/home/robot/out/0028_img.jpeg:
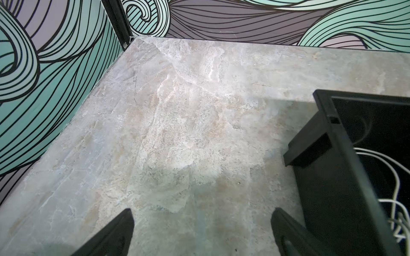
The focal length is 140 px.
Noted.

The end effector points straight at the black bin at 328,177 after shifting 10.2 cm right and 0.6 cm up.
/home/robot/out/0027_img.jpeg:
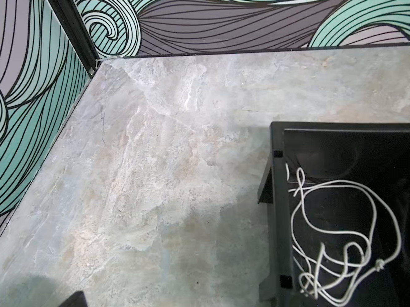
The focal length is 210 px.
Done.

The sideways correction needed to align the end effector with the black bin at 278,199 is 6.7 cm right.
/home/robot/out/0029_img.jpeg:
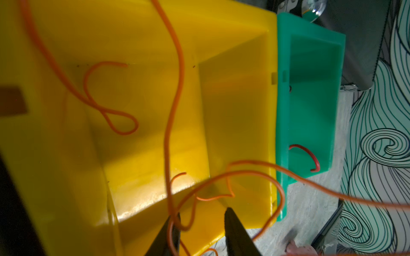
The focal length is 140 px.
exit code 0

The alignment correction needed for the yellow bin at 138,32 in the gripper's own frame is 2.9 cm left and 9.6 cm up.
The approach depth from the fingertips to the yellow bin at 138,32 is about 1.8 cm.
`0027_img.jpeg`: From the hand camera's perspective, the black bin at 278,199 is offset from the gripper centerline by 1.0 cm up.
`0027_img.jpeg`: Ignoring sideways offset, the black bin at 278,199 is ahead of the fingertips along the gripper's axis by 6.5 cm.
